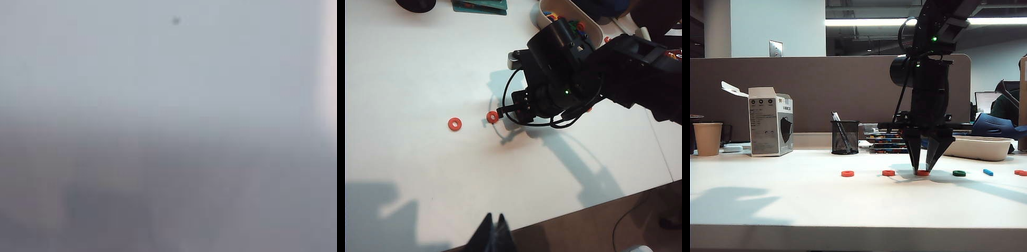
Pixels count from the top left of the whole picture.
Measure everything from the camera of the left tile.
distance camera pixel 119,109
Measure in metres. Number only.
0.092
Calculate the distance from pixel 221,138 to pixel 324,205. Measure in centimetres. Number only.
2.1
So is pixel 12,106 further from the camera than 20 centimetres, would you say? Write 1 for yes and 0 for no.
0
